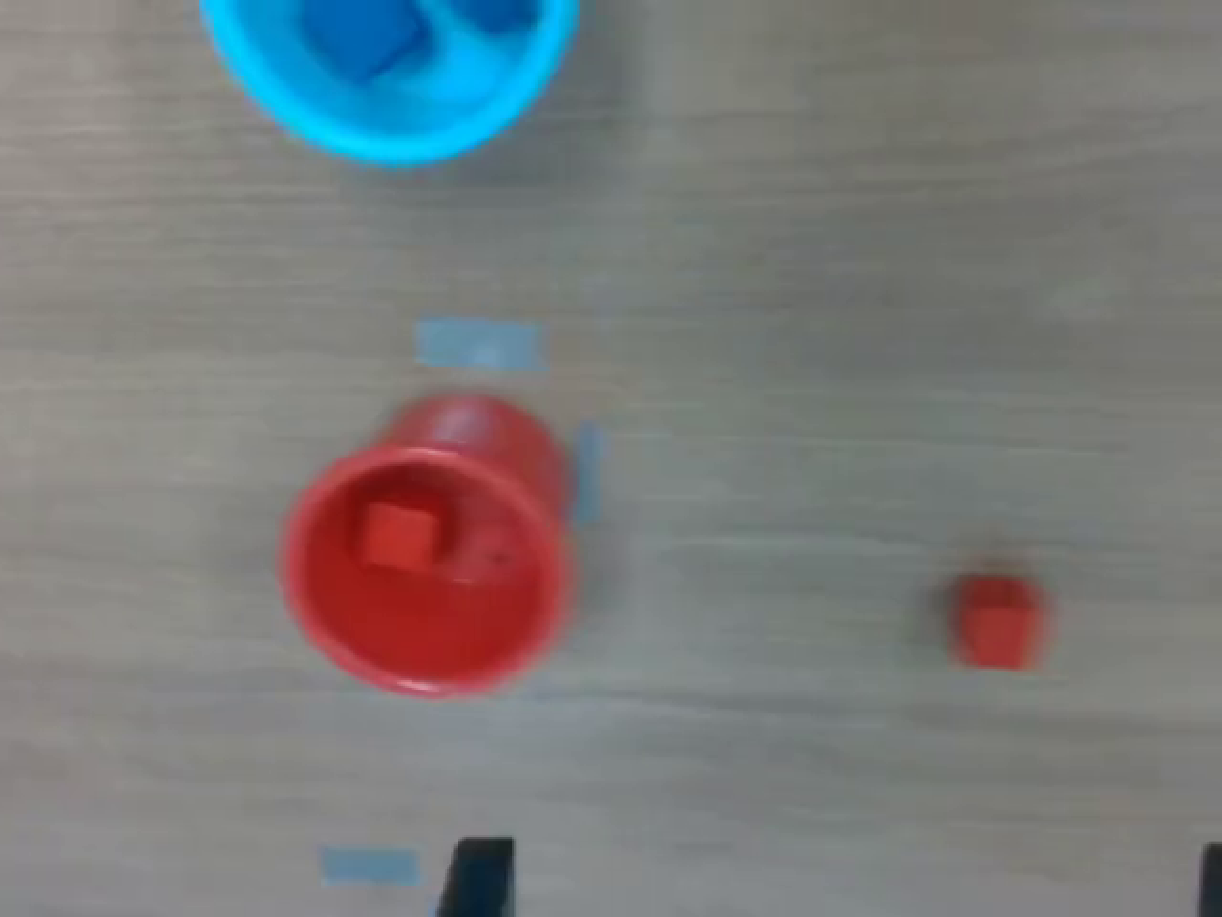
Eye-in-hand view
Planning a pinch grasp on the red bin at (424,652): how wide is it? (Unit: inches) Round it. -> 4 in.
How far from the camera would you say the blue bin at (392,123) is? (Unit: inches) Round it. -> 13 in.
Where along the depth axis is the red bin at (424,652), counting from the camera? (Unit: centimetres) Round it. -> 41 cm.
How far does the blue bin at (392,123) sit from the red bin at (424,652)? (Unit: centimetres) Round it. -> 18 cm.
